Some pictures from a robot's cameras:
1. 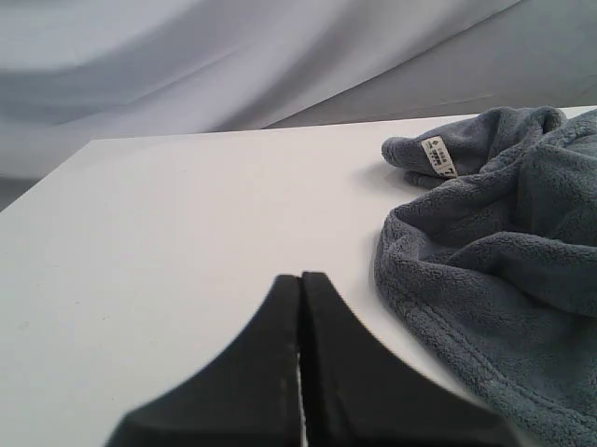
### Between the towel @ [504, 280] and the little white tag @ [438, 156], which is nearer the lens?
The towel.

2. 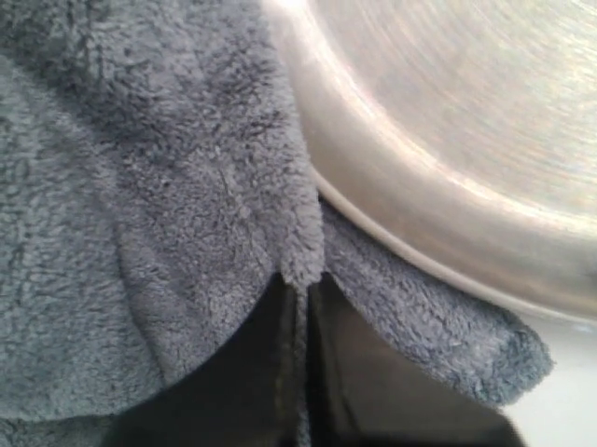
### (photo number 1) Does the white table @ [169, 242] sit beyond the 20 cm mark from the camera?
Yes

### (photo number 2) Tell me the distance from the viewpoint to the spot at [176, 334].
The camera is 11.9 cm from the spot at [176, 334].

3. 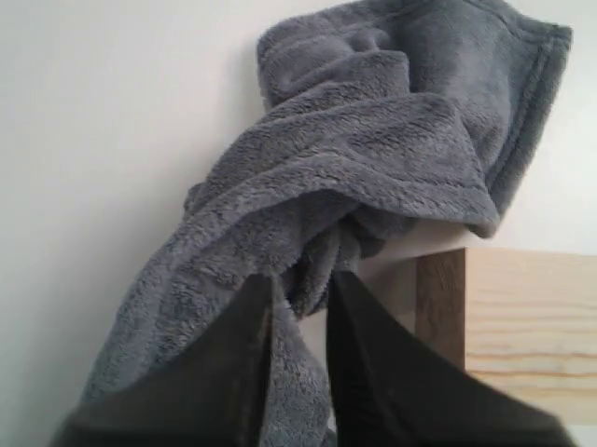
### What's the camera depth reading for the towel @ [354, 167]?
Its depth is about 19.2 cm.

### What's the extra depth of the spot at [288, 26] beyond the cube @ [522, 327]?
My estimate is 8.5 cm.

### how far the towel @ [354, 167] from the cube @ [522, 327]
Roughly 11.1 cm in a straight line.

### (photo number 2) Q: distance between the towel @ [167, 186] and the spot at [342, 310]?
Just about 5.2 cm.

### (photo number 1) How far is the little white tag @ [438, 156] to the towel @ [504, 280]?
~16.8 cm

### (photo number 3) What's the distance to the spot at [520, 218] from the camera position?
It's 30.7 cm away.

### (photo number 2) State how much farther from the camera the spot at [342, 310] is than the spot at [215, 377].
2.6 cm.

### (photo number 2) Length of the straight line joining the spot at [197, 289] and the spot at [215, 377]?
approx 5.3 cm

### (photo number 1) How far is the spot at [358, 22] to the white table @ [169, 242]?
The distance is about 71.2 cm.

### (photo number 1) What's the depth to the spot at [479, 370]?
Maybe 29.1 cm.

